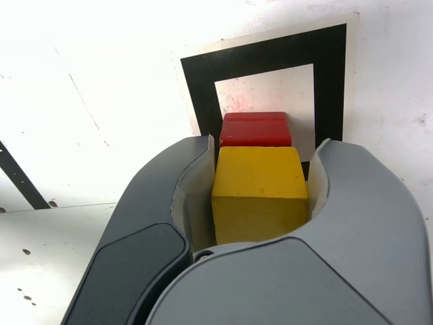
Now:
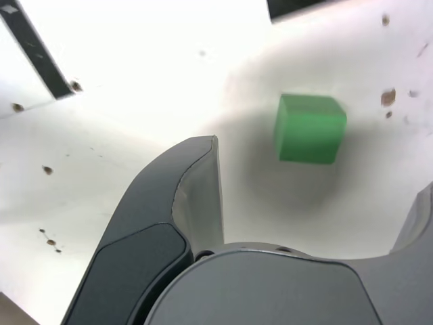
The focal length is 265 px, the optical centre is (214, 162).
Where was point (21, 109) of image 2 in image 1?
[4, 211]
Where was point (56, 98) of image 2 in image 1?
[35, 209]
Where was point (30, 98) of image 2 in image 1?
[12, 205]
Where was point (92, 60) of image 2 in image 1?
[66, 190]
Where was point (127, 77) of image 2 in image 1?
[96, 204]
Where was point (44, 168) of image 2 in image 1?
[23, 250]
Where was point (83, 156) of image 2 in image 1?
[58, 246]
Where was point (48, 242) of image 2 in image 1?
[24, 297]
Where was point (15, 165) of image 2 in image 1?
out of view
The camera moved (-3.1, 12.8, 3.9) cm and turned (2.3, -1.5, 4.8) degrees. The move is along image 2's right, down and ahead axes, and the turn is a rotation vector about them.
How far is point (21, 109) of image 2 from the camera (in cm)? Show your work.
Match in image 1: (4, 211)
Lens distortion: small
Corrected for the turn = (4, 211) rotated by (-2.3, 1.5, -4.8) degrees = (18, 238)
Disparity in y = 238 - 109 = 129 px
Pixels from centre = 238 - 162 = 76 px
Depth = (focal length · move down - pixels from centre · move ahead) / disparity = (265 · 12.8 - 76 · 3.9) / 129 = (3392 - 296.4) / 129 = 3095.6 / 129 = 24.0 cm
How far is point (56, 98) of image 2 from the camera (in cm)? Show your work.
Match in image 1: (35, 209)
Lens distortion: small
Corrected for the turn = (35, 209) rotated by (-2.3, 1.5, -4.8) degrees = (48, 234)
Disparity in y = 234 - 98 = 136 px
Pixels from centre = 234 - 162 = 72 px
Depth = (focal length · move down - pixels from centre · move ahead) / disparity = (265 · 12.8 - 72 · 3.9) / 136 = (3392 - 280.8) / 136 = 3111.2 / 136 = 22.9 cm
